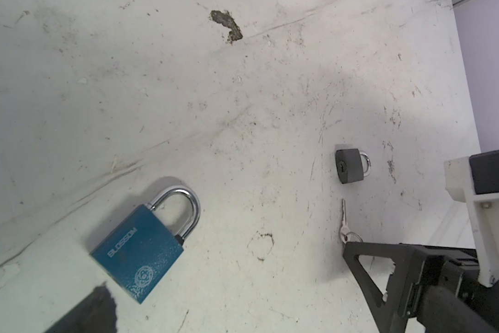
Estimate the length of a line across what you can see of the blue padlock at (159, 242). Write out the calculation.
Actual size ≈ 3.7 cm
Edge pixels: (131, 213), (176, 259)
Size in pixels = √((176 − 131)² + (259 − 213)²) = 64 px
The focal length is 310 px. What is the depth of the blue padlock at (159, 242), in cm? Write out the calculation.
Depth = focal length × actual size / size in pixels = 310 × 3.7 / 64 = 17.9 cm
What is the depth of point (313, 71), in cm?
32.3
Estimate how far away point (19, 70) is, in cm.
16.4
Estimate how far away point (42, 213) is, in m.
0.16
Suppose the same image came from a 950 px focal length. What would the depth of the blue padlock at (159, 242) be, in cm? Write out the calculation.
Depth = focal length × actual size / size in pixels = 950 × 3.7 / 64 = 54.9 cm
